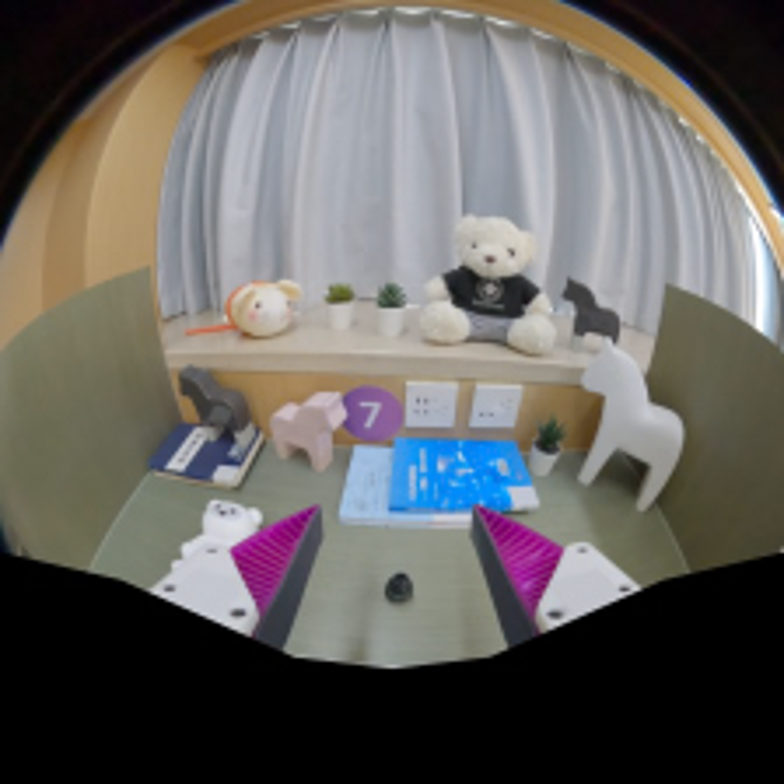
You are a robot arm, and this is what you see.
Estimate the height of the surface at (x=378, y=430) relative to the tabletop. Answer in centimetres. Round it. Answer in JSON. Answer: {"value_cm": 5}
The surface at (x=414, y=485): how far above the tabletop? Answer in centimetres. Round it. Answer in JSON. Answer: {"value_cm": 3}
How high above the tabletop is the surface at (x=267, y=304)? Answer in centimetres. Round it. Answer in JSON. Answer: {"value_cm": 27}
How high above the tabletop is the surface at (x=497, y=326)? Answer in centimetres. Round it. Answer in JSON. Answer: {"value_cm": 23}
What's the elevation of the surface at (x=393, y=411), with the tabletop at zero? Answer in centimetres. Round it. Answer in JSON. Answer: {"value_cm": 9}
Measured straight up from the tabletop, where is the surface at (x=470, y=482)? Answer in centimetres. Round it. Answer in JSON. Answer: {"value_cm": 3}
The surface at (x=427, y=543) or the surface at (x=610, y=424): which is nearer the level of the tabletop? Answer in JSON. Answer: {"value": "surface at (x=427, y=543)"}
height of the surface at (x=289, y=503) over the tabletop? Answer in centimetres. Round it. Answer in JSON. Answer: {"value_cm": 0}
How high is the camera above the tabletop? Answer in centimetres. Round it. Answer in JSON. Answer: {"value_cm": 38}
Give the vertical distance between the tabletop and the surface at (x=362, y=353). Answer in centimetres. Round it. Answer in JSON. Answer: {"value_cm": 20}
